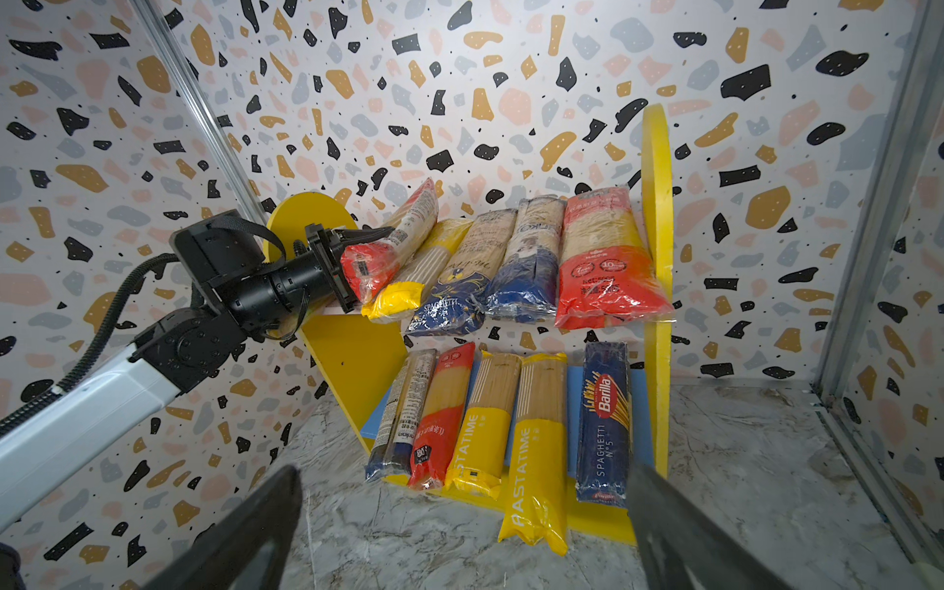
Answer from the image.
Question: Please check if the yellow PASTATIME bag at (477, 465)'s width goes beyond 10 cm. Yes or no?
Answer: no

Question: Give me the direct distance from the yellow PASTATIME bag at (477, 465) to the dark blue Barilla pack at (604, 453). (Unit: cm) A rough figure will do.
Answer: 17 cm

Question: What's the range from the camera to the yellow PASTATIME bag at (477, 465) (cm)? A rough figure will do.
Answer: 46 cm

